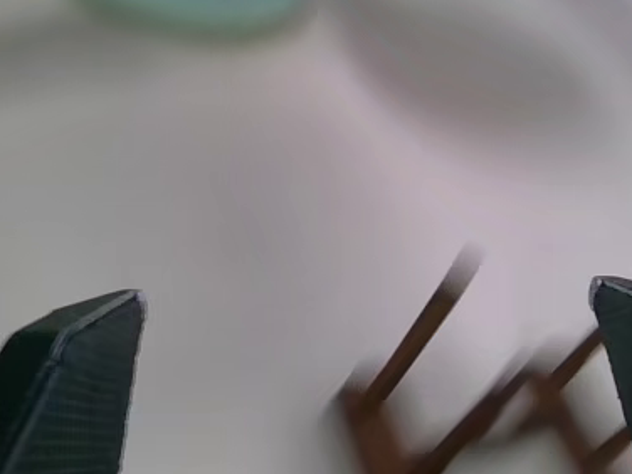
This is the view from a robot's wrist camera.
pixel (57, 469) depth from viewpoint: 7 centimeters
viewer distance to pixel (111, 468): 8 centimeters
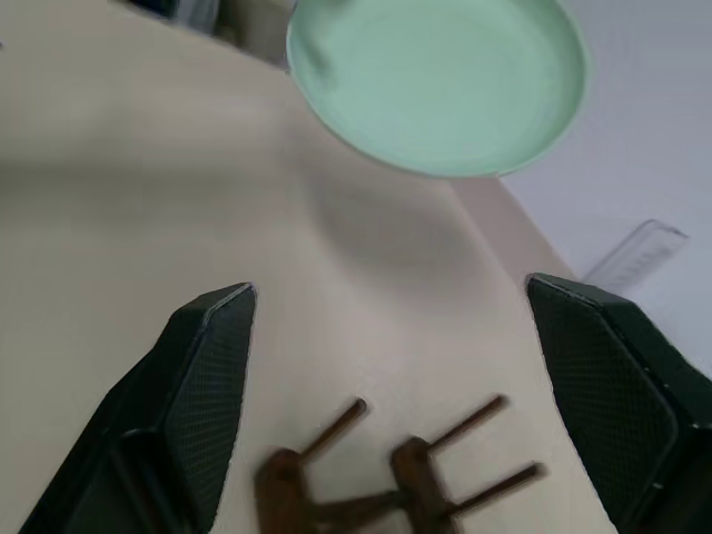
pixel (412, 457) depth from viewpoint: 28 centimeters
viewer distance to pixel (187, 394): 6 centimeters
